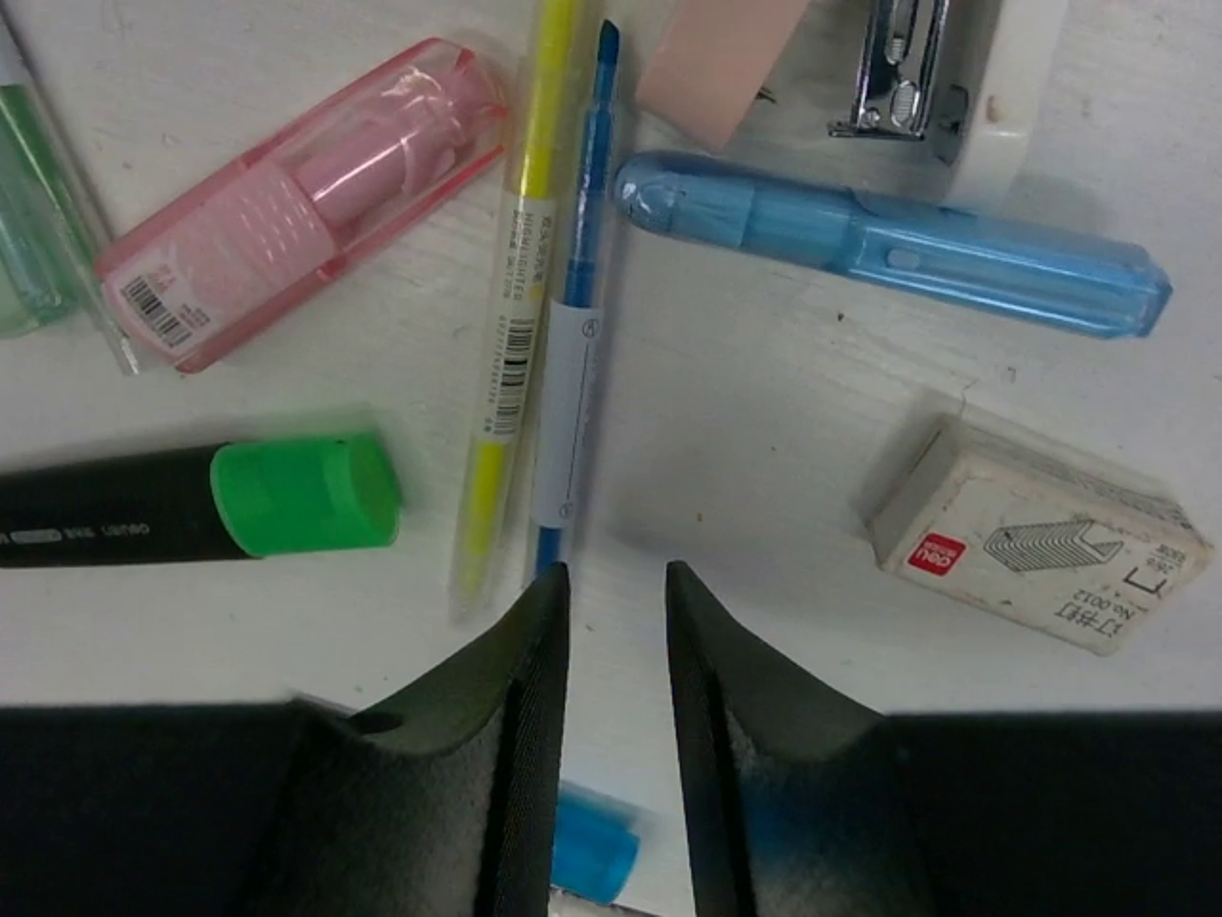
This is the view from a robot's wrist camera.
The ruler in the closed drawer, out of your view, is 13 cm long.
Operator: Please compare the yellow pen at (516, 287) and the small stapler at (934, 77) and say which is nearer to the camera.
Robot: the small stapler
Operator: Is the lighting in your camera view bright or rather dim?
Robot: Rather dim
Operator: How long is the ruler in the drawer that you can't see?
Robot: 13 cm
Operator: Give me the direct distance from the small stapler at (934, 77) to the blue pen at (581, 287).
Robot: 64 mm
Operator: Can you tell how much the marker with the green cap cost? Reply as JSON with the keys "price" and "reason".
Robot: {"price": null, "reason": "I can't tell the price from the photo"}
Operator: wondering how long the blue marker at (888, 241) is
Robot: 84 mm
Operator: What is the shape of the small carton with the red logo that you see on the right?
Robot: A rectangular box
